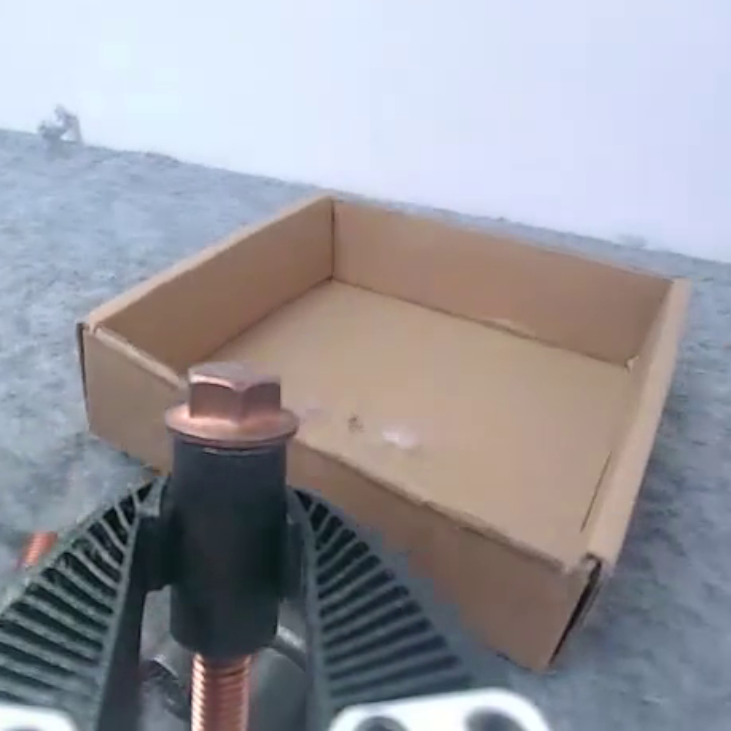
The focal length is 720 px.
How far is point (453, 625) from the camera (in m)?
0.09
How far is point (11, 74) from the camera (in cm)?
53.5
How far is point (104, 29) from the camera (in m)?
0.49
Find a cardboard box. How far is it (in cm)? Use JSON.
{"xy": [475, 376], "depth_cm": 28.4}
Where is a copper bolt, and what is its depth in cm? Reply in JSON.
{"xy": [220, 684], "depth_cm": 12.1}
